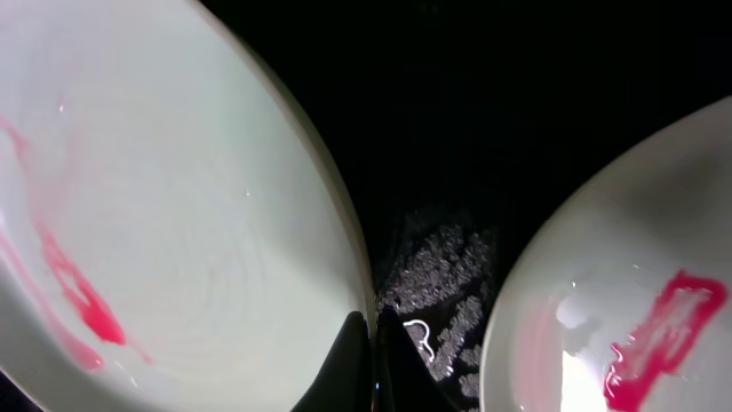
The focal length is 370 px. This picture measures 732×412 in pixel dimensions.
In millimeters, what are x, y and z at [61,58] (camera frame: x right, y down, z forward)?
(-82, -40, 100)

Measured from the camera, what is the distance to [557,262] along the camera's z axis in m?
0.115

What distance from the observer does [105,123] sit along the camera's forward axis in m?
0.105

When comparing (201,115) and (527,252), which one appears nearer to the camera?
(201,115)

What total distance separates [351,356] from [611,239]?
0.089 metres

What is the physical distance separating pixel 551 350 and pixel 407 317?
4.8 centimetres

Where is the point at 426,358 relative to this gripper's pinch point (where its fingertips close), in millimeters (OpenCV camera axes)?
(24, 22, 42)

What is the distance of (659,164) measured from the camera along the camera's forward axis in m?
0.104

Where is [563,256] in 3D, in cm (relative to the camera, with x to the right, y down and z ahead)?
(6.2, 1.6, 11.4)

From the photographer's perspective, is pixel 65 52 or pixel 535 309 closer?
pixel 65 52

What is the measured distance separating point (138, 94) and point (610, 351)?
0.160 meters

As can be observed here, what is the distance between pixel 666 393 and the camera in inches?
4.56

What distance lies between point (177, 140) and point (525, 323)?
0.120 m

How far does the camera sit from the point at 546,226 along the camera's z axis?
116mm

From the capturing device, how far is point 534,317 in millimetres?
120

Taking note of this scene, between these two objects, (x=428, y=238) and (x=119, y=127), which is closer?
(x=119, y=127)

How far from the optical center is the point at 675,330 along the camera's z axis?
0.112 meters

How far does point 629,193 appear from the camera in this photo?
4.21 inches

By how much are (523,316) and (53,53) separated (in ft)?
0.522

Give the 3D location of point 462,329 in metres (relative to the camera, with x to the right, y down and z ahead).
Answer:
(0.035, 0.044, 0.131)

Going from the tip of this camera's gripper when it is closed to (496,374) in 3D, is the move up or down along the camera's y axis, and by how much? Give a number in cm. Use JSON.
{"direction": "down", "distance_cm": 2.3}

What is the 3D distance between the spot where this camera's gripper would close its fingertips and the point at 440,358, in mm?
54

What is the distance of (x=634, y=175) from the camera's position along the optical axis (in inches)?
4.17

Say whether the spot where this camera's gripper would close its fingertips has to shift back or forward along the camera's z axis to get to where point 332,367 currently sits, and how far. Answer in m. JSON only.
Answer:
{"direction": "back", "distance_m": 0.029}

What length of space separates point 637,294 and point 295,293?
0.103 metres
